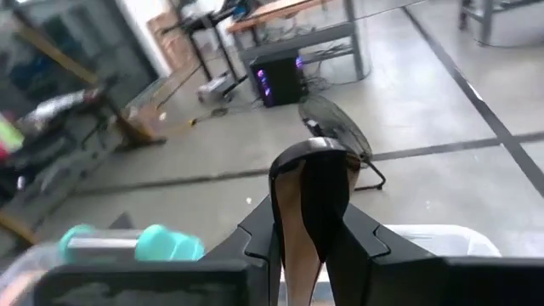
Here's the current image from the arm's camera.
1. How far does the point at x=375, y=27 lie from the point of view of this shot? [feet] Leave out the unit.
13.0
2. depth of the point at x=496, y=21
[feet] Leave out the unit.
9.4
3. Give me the depth of the point at x=36, y=206. [feet] Leave out the unit.
9.0
4. Of the two, the point at x=212, y=111 and the point at x=413, y=18, which is closest to the camera?
point at x=212, y=111
